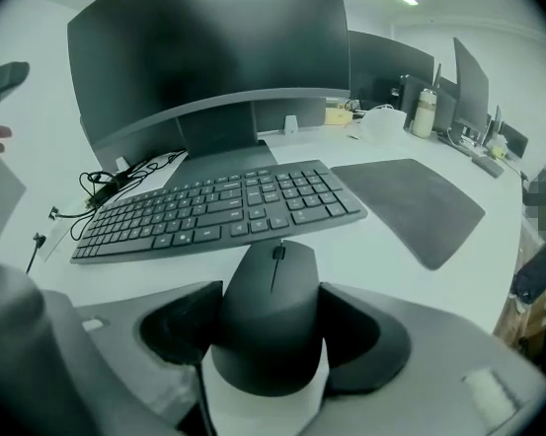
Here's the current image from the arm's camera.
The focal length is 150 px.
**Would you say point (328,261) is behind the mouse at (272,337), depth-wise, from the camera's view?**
yes

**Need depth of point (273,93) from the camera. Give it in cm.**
20.5 centimeters, roughly.

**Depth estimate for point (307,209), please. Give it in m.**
Looks like 0.152 meters.

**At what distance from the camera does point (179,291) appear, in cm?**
Looks like 7.7 centimeters.

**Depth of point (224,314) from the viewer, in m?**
About 0.091 meters.

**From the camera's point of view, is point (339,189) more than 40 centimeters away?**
no

